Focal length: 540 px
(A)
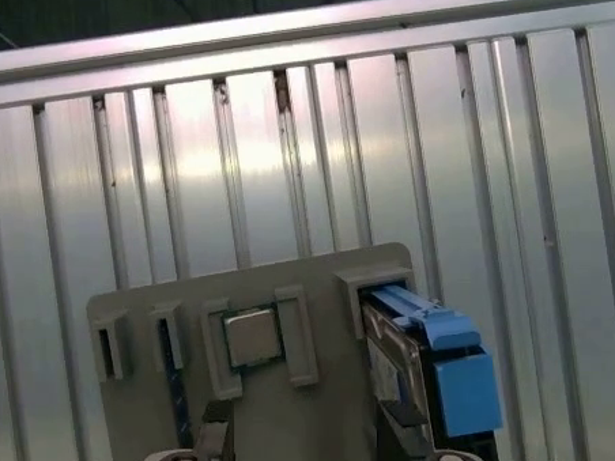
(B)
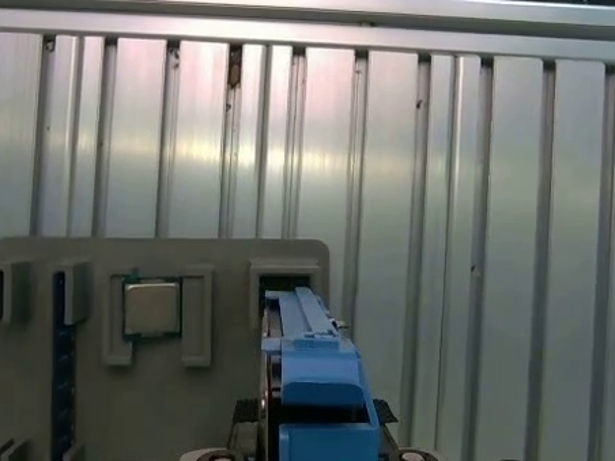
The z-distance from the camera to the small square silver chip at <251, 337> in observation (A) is 13 inches.
